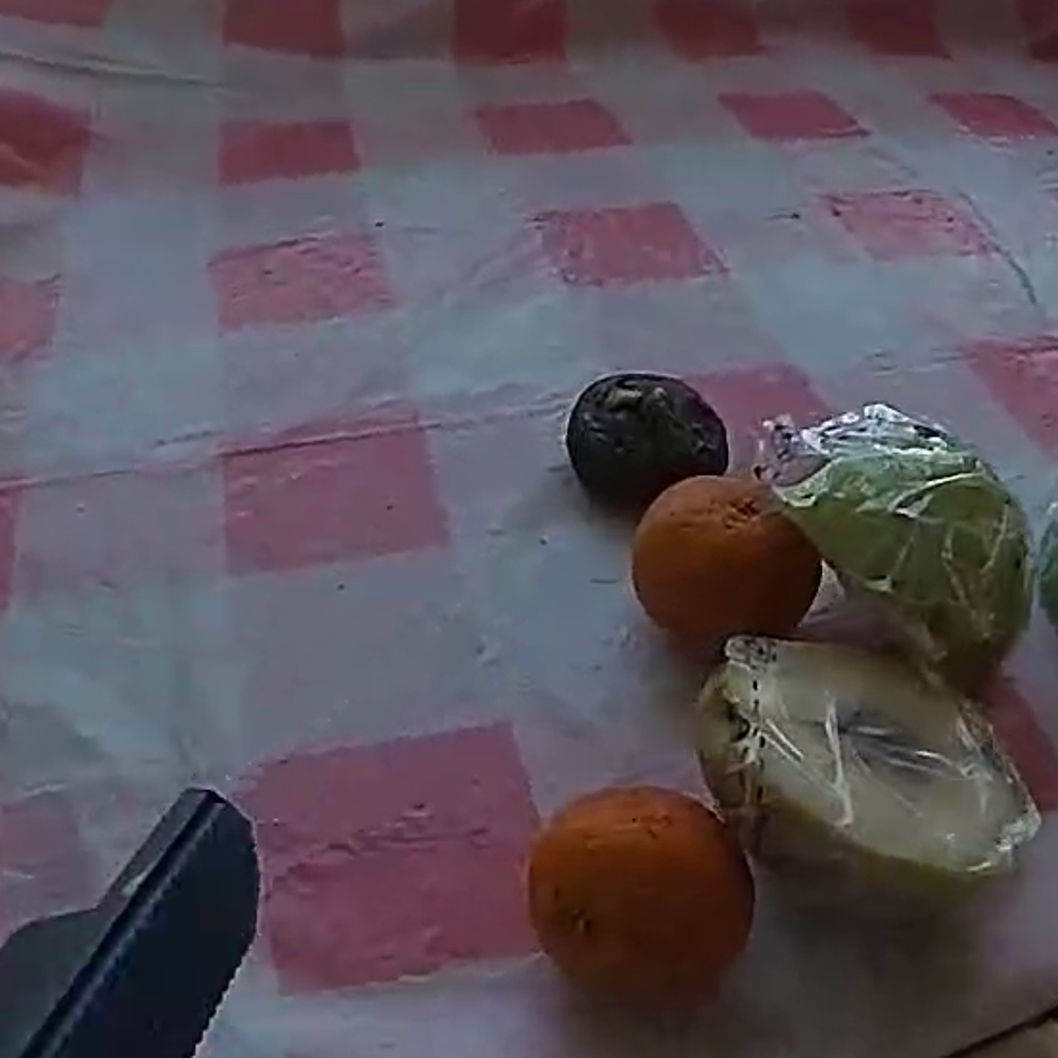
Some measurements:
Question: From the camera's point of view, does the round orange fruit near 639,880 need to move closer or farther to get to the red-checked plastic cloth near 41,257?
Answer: farther

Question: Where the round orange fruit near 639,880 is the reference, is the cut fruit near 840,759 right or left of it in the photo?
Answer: right

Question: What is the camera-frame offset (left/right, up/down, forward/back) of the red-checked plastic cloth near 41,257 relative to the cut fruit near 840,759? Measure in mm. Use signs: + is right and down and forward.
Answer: (-258, -129, +171)

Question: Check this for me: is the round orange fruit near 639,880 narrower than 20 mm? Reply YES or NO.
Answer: NO

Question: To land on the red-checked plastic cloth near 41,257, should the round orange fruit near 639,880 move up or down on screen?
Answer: up

